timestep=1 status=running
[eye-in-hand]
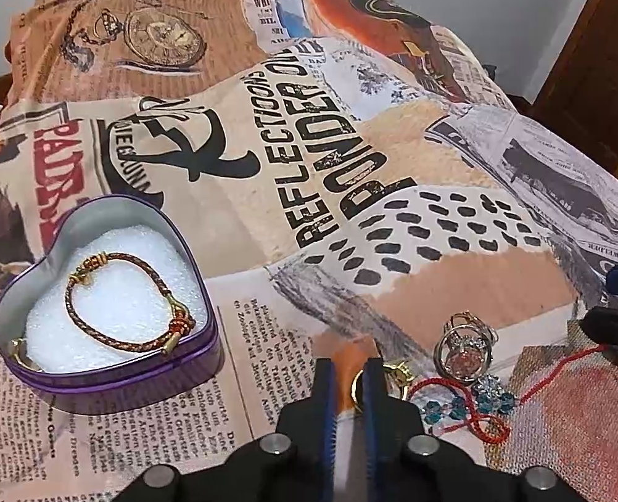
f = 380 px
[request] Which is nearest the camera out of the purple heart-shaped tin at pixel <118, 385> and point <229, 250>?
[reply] The purple heart-shaped tin at pixel <118, 385> is in front.
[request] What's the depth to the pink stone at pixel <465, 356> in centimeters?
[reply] It's about 13.1 cm away.
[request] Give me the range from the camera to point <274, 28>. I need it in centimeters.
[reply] Roughly 57.0 cm from the viewpoint.
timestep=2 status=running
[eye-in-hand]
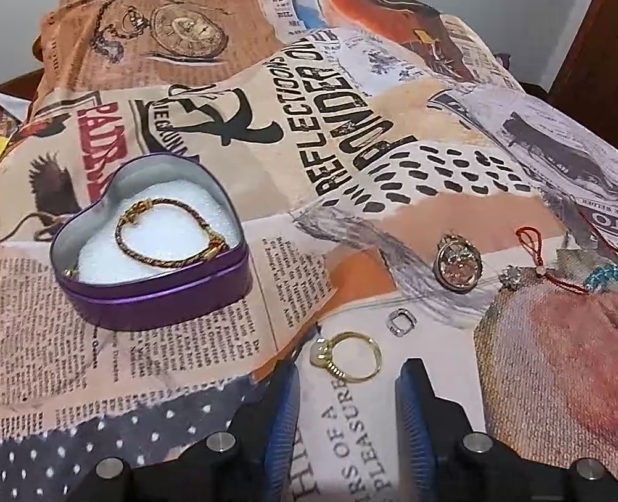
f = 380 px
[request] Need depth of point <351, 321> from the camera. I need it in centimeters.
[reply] Maybe 14.1 cm.
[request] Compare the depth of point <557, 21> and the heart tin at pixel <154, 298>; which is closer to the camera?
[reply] Closer: the heart tin at pixel <154, 298>
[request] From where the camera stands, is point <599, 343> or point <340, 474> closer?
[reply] Point <340, 474>, by the look of it.
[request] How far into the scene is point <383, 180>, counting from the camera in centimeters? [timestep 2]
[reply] Looks like 19.5 cm.
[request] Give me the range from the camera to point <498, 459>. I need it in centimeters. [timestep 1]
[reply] The camera is 10.1 cm from point <498, 459>.
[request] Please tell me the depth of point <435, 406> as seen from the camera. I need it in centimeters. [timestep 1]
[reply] I'd say 11.7 cm.
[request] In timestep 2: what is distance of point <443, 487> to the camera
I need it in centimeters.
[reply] It's about 6.3 cm away.
